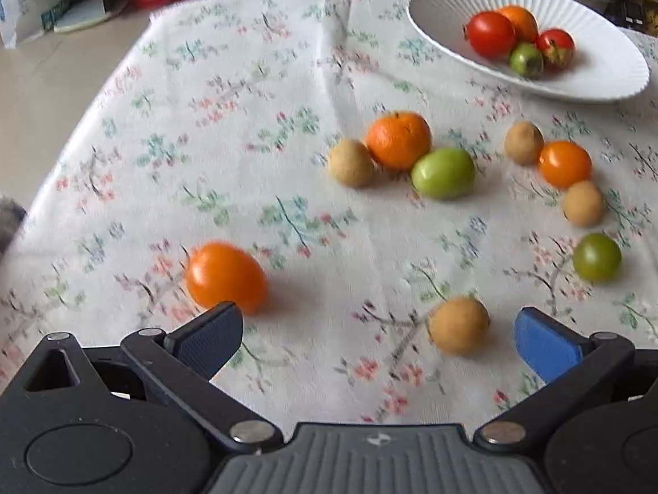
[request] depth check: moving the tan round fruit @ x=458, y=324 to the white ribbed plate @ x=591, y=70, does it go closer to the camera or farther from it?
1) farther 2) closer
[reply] 1) farther
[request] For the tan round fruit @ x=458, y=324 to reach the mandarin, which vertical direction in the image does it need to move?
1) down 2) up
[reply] 2) up
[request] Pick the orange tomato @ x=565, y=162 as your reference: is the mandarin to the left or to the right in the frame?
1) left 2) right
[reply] 1) left
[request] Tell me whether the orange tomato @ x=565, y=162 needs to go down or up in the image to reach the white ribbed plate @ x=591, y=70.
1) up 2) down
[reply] 1) up
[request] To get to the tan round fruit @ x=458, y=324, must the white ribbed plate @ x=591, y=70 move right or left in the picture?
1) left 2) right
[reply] 1) left
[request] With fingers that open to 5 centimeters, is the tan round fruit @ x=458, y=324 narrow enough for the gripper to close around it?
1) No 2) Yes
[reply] 2) Yes
